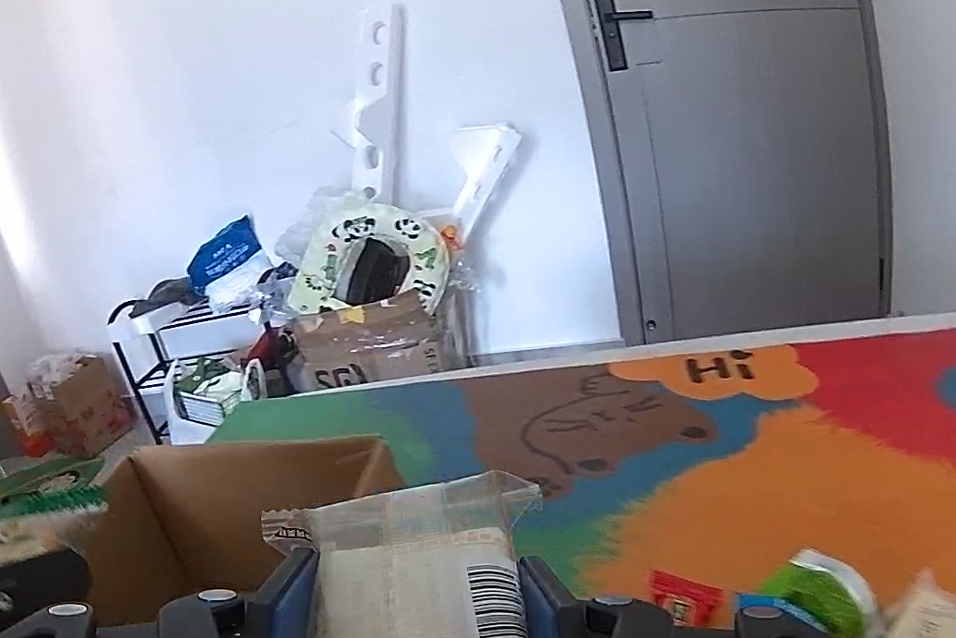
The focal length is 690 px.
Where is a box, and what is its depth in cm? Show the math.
Position in the image: (382, 341)
Edge pixels: (299, 351), (444, 328)
Apparent size = √((444 - 299)² + (351 - 328)²) = 147 px
Physical size ≈ 40.0 cm
Depth = focal length · physical size / apparent size = 690 · 40.0 / 147 = 187.8 cm
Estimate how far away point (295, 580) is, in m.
0.12
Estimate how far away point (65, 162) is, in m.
2.08
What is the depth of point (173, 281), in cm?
215.5
